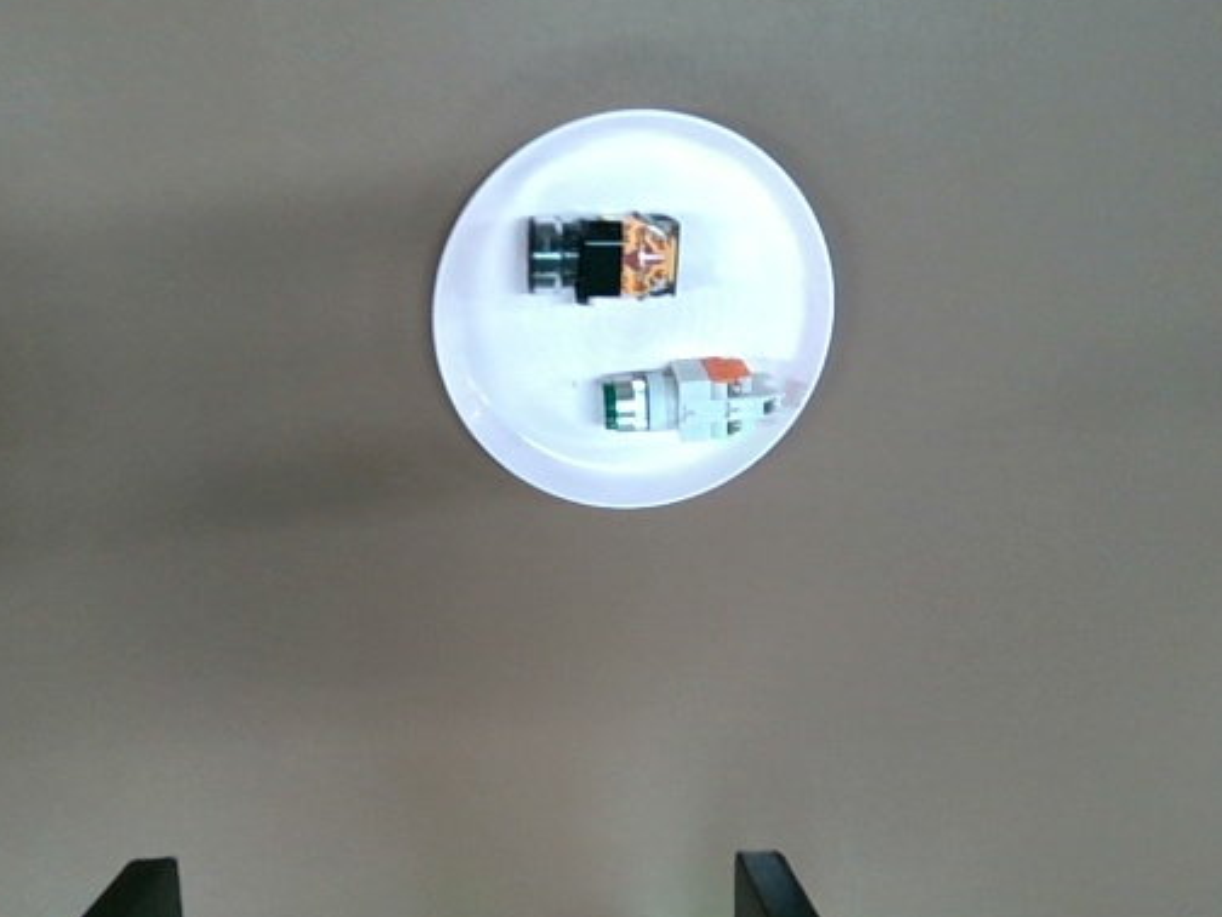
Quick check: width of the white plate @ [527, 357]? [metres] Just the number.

0.184

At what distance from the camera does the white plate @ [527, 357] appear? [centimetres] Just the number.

45.6

